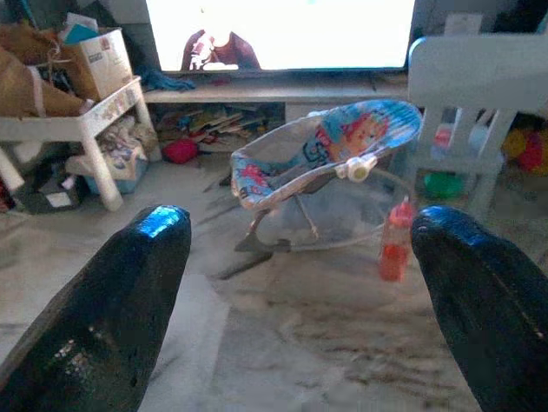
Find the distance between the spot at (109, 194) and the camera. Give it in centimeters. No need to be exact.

~135 centimeters

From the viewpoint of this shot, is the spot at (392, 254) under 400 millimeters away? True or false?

false

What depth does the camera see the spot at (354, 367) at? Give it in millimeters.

~845 millimeters

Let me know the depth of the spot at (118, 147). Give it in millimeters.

~1364 millimeters

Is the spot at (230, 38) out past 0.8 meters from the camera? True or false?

true

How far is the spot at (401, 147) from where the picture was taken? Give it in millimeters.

~1020 millimeters

